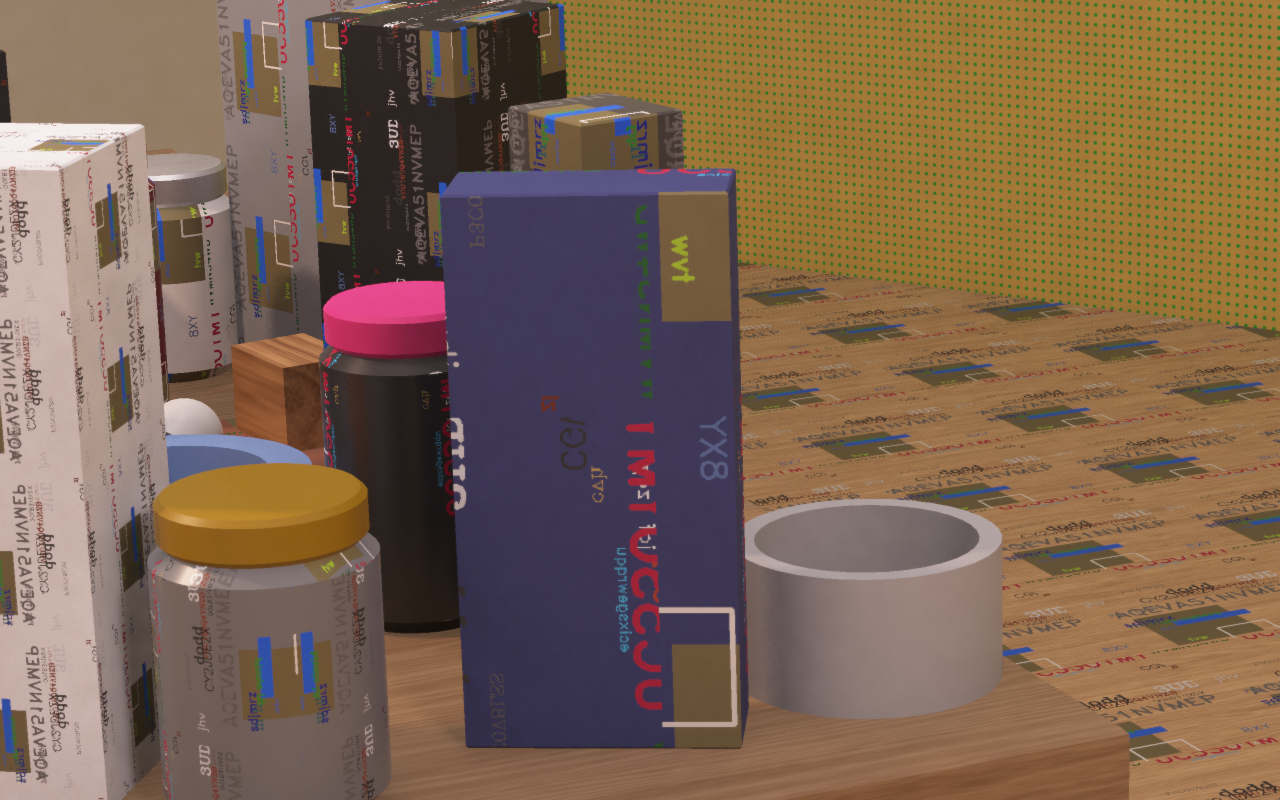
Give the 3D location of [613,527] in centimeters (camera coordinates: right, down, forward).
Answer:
(-0.8, 4.0, 107.5)

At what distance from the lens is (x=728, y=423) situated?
1062 mm

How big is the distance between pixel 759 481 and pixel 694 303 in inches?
117.16

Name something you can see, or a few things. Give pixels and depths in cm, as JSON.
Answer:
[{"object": "block", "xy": [279, 390], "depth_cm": 143.6}]

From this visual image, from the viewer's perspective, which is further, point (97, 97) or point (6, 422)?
point (97, 97)

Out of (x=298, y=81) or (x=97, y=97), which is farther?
(x=97, y=97)

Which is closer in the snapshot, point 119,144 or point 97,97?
point 119,144

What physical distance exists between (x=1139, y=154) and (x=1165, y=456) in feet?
2.50

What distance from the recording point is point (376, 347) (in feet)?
3.88

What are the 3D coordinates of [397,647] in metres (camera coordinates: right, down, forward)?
(-0.086, 0.087, 1.198)

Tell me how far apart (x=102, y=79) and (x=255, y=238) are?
307.2 centimetres

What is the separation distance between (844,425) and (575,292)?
126.30 inches

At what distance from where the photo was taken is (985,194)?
487.7cm

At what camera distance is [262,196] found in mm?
1543

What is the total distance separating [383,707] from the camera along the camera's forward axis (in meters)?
1.05

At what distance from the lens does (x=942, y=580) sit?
110.8 centimetres

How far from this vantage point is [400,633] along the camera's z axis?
3.979 ft

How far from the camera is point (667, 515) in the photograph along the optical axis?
1072 millimetres
